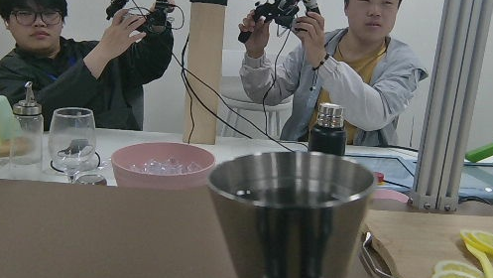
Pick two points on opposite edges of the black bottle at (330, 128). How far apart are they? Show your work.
Actual size: about 5.7 cm
Edges: (315, 126), (345, 131)
Size in pixels = sqrt((345 - 315)^2 + (131 - 126)^2) = 30 px
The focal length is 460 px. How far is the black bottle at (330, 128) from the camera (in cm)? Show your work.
Depth = focal length * actual size / size in pixels = 460 * 5.7 / 30 = 87.4 cm
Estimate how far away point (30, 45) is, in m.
1.42
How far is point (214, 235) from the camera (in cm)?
58.1
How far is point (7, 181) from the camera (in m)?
0.69
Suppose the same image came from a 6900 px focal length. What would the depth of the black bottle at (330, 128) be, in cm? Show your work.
Depth = focal length * actual size / size in pixels = 6900 * 5.7 / 30 = 1311.0 cm
